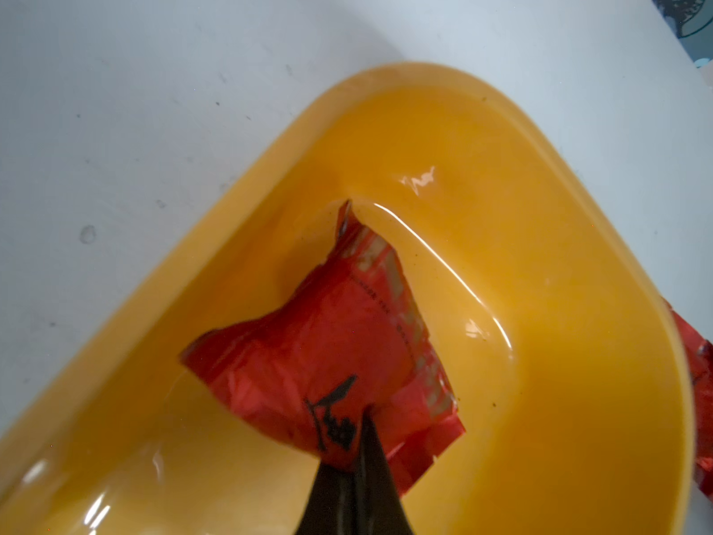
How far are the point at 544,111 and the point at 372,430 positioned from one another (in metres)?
0.20

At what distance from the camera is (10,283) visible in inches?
3.46

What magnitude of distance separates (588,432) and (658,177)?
0.22 meters

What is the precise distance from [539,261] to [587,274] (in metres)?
0.02

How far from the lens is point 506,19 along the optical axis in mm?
179

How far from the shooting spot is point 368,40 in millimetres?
139

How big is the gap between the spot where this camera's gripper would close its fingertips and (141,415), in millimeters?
70

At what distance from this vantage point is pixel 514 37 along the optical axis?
181mm

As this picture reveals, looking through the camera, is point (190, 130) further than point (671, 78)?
No

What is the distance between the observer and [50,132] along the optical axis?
0.306ft

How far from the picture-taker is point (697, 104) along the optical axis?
27.1 centimetres

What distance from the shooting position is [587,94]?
20.6cm

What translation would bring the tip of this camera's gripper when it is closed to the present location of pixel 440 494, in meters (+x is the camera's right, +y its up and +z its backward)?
(0.038, -0.047, -0.041)

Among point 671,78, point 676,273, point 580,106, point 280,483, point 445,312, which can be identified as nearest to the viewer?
point 280,483

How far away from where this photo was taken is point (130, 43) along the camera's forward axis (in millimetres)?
103

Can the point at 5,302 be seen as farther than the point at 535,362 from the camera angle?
No

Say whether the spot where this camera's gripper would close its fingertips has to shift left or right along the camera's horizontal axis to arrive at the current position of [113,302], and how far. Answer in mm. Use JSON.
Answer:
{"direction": "left", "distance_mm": 79}

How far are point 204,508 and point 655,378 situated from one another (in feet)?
0.55

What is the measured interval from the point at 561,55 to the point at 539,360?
189mm

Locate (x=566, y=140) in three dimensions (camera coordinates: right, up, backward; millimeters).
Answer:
(136, 77, -194)

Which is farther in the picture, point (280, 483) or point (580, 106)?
point (580, 106)

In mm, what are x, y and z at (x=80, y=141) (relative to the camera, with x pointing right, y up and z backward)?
(-90, 39, -96)

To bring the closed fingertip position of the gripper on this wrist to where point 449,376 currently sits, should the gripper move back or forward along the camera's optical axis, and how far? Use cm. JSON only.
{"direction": "forward", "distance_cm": 4.4}

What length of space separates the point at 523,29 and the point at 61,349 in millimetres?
271

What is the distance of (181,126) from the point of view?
10.8 centimetres

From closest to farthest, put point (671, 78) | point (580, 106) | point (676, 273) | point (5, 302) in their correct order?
point (5, 302), point (580, 106), point (676, 273), point (671, 78)

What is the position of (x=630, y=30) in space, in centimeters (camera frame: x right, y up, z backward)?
(21.7, 17.6, -23.6)
